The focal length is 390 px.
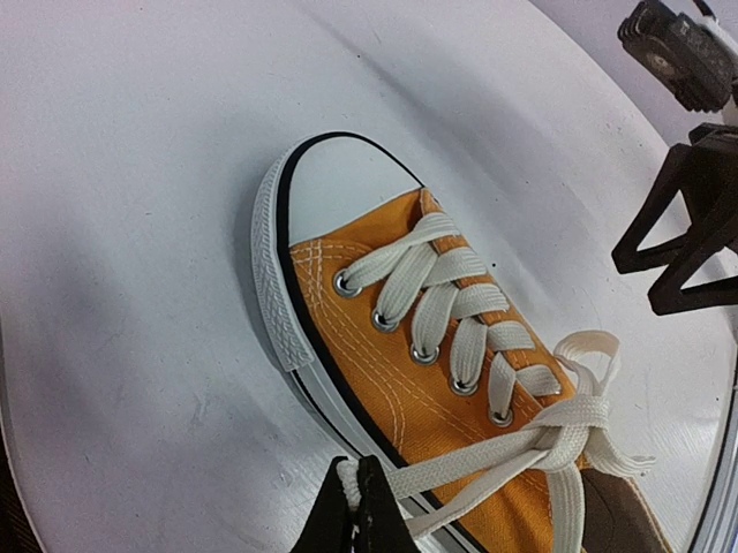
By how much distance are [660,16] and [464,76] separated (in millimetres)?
188

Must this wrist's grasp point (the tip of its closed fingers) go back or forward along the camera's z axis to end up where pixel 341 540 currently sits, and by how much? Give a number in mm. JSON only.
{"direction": "back", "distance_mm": 35}

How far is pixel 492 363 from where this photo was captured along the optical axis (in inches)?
4.69

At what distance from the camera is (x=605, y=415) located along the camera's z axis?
0.313ft

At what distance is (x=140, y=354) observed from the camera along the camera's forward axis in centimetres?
13.5

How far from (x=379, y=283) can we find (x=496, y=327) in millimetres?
42

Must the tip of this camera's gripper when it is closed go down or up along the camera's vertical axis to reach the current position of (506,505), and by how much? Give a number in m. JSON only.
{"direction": "down", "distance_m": 0.031}

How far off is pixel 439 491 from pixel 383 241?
0.298 ft

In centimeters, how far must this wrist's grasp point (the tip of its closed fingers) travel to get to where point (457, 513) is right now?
2.9

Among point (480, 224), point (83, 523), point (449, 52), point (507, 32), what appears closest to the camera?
point (83, 523)

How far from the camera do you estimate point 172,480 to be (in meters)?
0.12

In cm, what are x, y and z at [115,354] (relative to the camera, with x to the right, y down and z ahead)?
(-9.5, 3.3, 13.1)

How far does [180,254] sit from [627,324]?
281mm

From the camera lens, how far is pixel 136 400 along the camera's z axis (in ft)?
0.42

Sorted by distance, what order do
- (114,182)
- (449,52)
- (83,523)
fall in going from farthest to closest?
(449,52)
(114,182)
(83,523)

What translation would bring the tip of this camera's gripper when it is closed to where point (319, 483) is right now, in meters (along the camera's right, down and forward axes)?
(-0.016, 0.032, 0.044)

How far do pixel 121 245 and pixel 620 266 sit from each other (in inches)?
9.83

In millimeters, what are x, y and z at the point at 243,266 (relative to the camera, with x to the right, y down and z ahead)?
(-49, -1, 163)

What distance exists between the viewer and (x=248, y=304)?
0.16 metres

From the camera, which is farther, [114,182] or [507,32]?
[507,32]

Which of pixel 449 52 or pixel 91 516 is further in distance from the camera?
pixel 449 52

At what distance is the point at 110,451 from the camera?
116mm

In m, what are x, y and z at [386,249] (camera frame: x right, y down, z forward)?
(0.009, -0.007, 0.133)

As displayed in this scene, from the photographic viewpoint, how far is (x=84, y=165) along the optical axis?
15.5 centimetres

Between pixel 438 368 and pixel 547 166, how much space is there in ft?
0.70

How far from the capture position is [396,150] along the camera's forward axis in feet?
0.72
